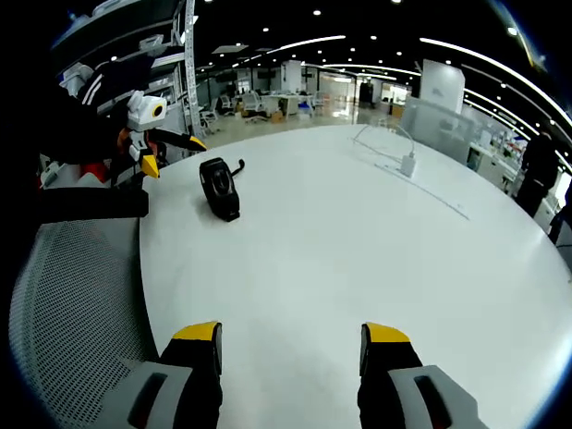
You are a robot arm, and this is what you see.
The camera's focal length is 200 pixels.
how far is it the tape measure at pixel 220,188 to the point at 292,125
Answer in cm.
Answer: 362.1 cm
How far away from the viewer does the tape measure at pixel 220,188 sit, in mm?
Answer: 300 mm
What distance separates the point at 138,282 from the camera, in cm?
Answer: 23.2 cm
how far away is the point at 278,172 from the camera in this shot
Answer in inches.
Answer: 16.9 in
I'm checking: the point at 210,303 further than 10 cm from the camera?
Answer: Yes
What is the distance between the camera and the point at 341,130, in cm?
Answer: 74.6 cm
